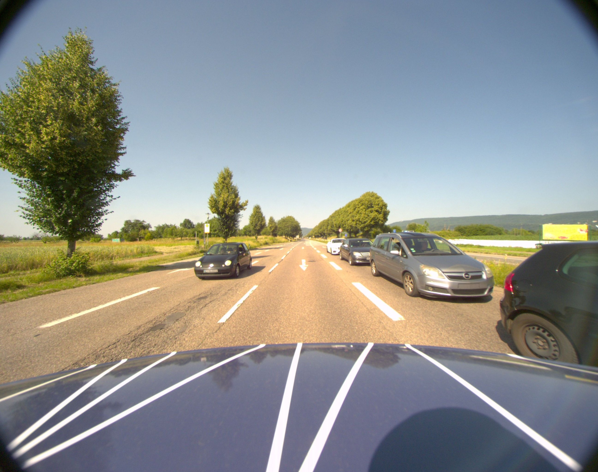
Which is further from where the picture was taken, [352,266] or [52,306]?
[352,266]

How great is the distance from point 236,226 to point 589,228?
37.4m

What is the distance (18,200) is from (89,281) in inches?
164

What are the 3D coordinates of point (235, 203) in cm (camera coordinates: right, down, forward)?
(-875, -473, 2855)

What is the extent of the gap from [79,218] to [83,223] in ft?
1.72

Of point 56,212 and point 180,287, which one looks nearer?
point 180,287

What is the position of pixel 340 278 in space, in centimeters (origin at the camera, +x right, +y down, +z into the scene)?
(155, 157, 814)

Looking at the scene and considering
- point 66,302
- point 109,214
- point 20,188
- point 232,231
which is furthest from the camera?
point 232,231

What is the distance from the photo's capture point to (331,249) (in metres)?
18.3

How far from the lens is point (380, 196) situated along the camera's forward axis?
230 feet

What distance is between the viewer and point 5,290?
24.6 feet

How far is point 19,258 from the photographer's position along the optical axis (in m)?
12.0

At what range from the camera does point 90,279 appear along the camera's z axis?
9.85 m

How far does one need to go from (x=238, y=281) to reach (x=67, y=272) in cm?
767

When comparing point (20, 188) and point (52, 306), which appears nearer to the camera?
point (52, 306)

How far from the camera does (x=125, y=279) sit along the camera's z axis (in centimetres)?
987

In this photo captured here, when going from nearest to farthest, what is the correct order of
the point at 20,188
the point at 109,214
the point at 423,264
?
the point at 423,264 → the point at 20,188 → the point at 109,214

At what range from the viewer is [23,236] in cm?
7959

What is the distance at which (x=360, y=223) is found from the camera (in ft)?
216

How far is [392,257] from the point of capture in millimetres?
5934

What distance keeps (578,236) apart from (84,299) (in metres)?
36.3

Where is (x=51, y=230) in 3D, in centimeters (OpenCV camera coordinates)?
(-1072, -35, 906)

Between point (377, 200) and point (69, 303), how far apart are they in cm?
7046
